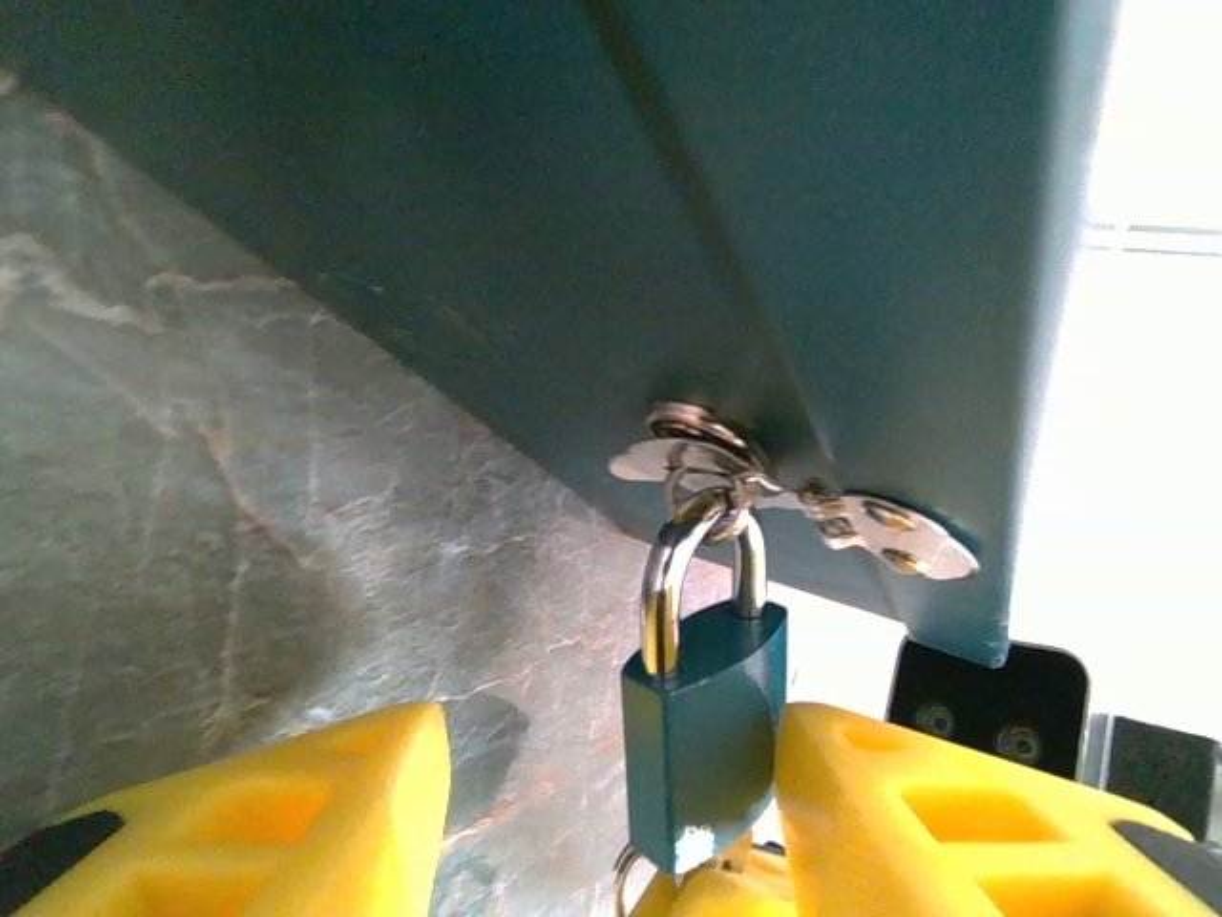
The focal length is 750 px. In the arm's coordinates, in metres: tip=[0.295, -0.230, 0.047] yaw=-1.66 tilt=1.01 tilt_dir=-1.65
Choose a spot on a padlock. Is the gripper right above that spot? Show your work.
Padlock: at (701, 688)
Where the gripper would land: (611, 738)
Offset right in the picture ≈ 0.000 m
Offset up in the picture ≈ 0.014 m
Picture right, in the arm's axes = (cos(yaw), sin(yaw)) = (cos(-1.66), sin(-1.66)) = (-0.089, -0.996)
Picture up, in the arm's axes = (-sin(yaw), cos(yaw)) = (0.996, -0.089)
Move = offset right × picture right + offset up × picture up = 0.000 × (-0.089, -0.996) + 0.014 × (0.996, -0.089) = (0.014, -0.001) m
Goal = tip + move = (0.295, -0.230) + (0.014, -0.001) = (0.309, -0.231) m
Length of the move = √(0.014² + (-0.001)²) = 0.014 m
Lined up (within 0.02 m)? 0.014 < 0.02, so yes
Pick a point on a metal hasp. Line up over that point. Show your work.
Metal hasp: at (697, 453)
Where the gripper would land: (611, 738)
Offset right in the picture ≈ 0.008 m
Offset up in the picture ≈ 0.038 m
Picture right, in the arm's axes = (cos(yaw), sin(yaw)) = (cos(-1.66), sin(-1.66)) = (-0.089, -0.996)
Picture up, in the arm's axes = (-sin(yaw), cos(yaw)) = (0.996, -0.089)
Move = offset right × picture right + offset up × picture up = 0.008 × (-0.089, -0.996) + 0.038 × (0.996, -0.089) = (0.037, -0.011) m
Goal = tip + move = (0.295, -0.230) + (0.037, -0.011) = (0.332, -0.241) m
Length of the move = √(0.037² + (-0.011)²) = 0.039 m
Lined up before the move (within 0.02 m)? 0.039 ≥ 0.02, so no
